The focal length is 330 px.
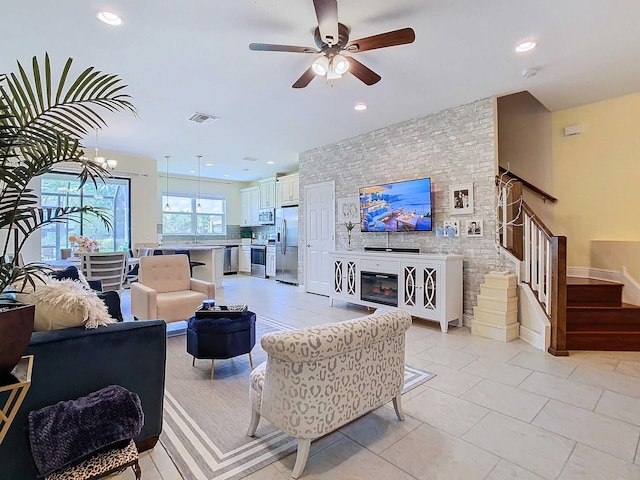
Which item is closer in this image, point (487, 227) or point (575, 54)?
point (575, 54)

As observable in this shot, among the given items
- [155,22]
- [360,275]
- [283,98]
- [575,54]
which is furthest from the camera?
[360,275]

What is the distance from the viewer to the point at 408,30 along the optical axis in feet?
7.38

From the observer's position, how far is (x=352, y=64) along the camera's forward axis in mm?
2789

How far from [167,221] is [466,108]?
782 cm

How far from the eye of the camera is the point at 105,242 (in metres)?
6.98

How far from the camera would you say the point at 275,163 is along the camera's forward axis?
779cm

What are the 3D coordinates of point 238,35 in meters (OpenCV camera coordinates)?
(-0.68, -1.71, 2.79)

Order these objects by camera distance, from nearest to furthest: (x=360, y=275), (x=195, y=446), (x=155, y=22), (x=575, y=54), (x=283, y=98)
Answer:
1. (x=195, y=446)
2. (x=155, y=22)
3. (x=575, y=54)
4. (x=283, y=98)
5. (x=360, y=275)

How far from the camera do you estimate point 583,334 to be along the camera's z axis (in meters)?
3.43

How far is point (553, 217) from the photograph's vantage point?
4.80 m

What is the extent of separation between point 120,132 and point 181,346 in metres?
3.78

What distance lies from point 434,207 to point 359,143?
5.92 feet

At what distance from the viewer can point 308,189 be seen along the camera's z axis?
670 cm

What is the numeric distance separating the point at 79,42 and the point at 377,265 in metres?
4.04

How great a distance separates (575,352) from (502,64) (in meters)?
2.94

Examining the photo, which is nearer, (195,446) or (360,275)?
(195,446)

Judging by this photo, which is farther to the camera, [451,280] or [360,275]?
[360,275]

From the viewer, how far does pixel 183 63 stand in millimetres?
3236

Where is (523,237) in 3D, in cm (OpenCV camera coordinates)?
(256, -3, 421)

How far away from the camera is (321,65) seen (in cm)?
271

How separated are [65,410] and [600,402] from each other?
325cm

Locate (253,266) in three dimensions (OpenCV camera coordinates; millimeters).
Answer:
(-1868, 744, 9383)
